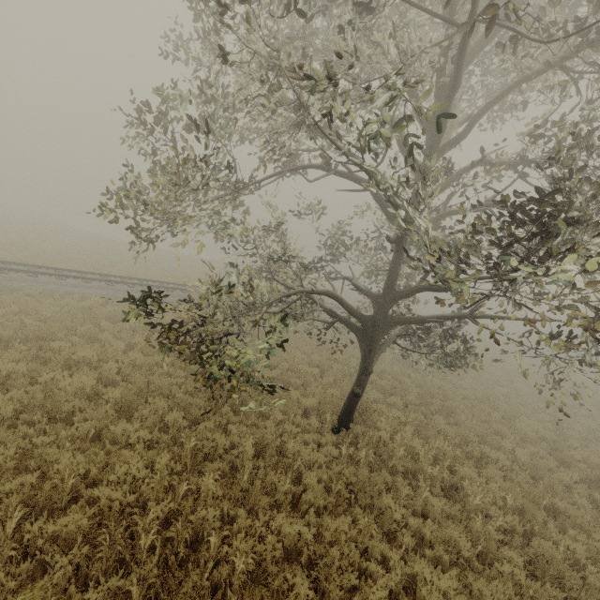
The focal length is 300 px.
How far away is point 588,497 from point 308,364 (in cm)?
1015

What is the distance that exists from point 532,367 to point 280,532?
31.5m

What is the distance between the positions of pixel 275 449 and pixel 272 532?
1858mm

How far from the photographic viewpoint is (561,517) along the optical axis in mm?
7785

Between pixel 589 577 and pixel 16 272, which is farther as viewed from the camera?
pixel 16 272

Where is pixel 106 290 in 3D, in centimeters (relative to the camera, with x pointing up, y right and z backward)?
(53, -1040, -1611)

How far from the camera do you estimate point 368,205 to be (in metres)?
12.2

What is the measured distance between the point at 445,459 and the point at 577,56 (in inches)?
379

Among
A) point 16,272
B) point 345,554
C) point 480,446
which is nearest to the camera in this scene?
point 345,554

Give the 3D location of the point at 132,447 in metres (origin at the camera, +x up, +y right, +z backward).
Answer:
(-3.18, -3.61, -6.47)

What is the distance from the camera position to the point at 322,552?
203 inches

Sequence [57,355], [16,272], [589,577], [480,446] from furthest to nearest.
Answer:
[16,272] → [480,446] → [57,355] → [589,577]

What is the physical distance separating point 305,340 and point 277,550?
12.8 metres

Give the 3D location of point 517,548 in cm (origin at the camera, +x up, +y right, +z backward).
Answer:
(-538, 471, -648)

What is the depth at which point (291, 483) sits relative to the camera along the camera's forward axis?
6293mm

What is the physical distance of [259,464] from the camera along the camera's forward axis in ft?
22.5

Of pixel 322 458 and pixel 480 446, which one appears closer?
pixel 322 458

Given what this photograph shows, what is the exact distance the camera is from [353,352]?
693 inches

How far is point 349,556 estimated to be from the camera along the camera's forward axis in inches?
197

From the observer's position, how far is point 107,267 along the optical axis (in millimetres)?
22469

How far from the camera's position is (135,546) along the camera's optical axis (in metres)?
4.65

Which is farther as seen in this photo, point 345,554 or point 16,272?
point 16,272
